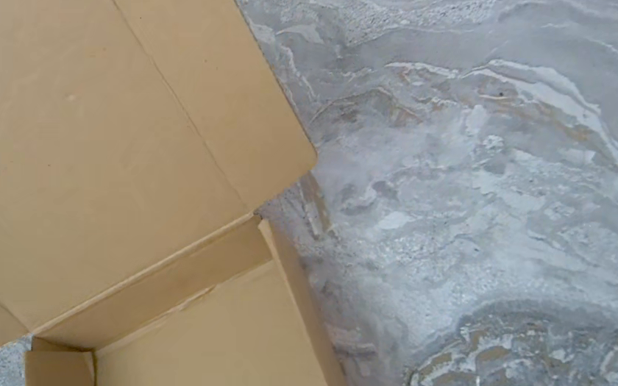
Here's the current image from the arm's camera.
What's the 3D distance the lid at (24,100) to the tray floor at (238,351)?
166 mm or so.
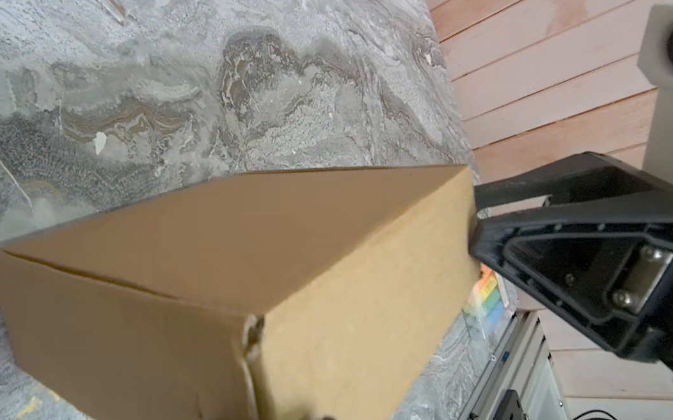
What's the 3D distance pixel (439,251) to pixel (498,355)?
513 mm or so.
